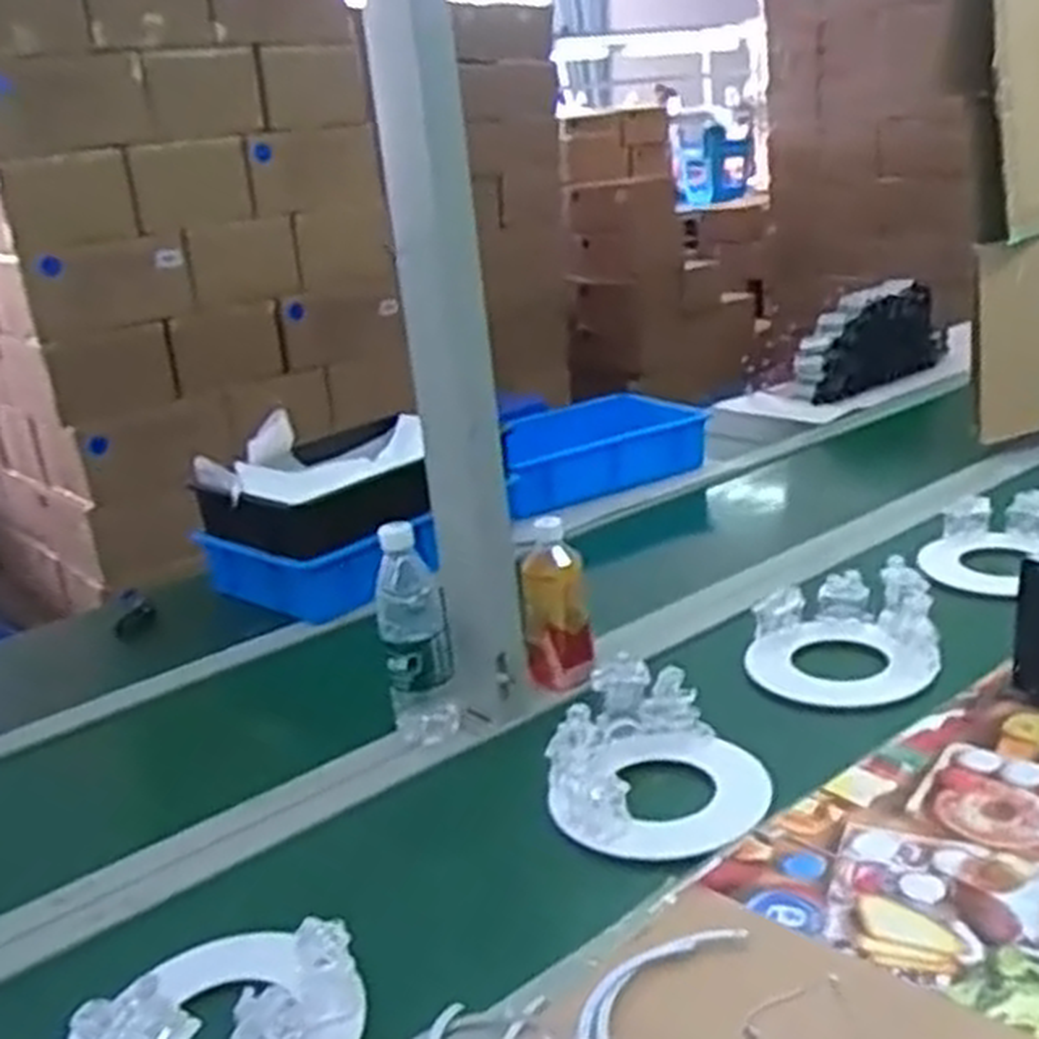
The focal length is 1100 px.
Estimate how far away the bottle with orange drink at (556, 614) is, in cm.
118.9
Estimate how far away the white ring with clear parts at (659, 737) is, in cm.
100.1
